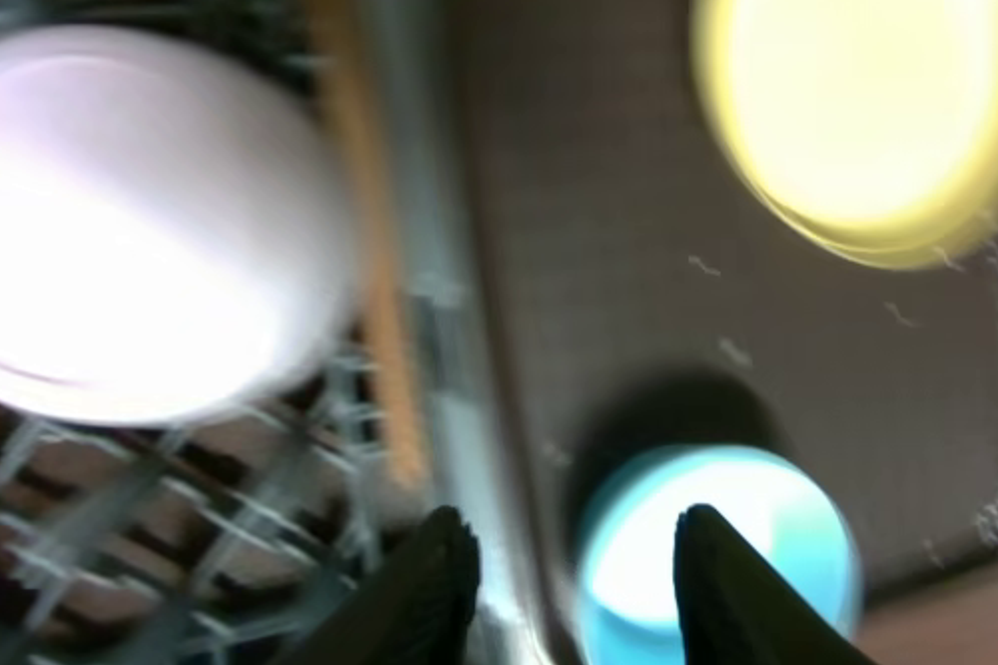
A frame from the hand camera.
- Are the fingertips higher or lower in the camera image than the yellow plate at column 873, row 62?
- lower
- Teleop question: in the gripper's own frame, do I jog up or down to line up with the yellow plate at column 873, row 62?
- up
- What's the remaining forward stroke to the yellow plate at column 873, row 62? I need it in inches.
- 10.3 inches
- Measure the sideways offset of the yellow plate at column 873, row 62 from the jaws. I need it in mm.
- 148 millimeters to the right
